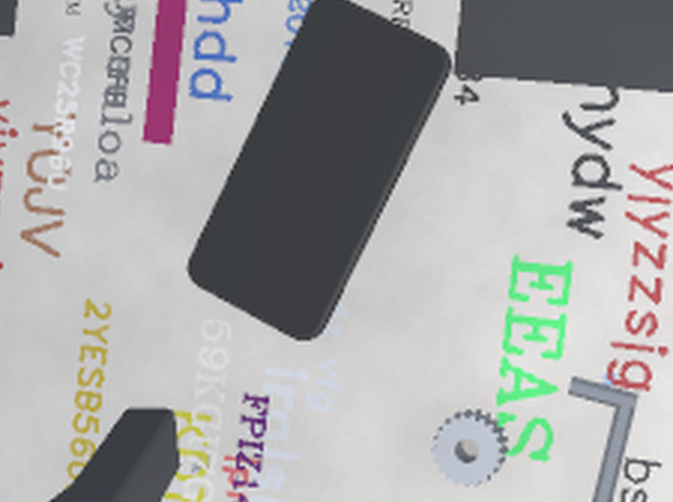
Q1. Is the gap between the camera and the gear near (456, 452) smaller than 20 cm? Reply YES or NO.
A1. NO

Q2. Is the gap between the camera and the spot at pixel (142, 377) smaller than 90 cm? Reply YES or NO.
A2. YES

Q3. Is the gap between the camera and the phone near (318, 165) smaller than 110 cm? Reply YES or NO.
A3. YES

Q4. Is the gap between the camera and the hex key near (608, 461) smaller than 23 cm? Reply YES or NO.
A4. NO

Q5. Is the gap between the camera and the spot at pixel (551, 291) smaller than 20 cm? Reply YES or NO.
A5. NO

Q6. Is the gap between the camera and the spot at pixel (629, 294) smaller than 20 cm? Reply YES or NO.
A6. NO

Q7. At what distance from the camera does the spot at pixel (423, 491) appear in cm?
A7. 45.4 cm

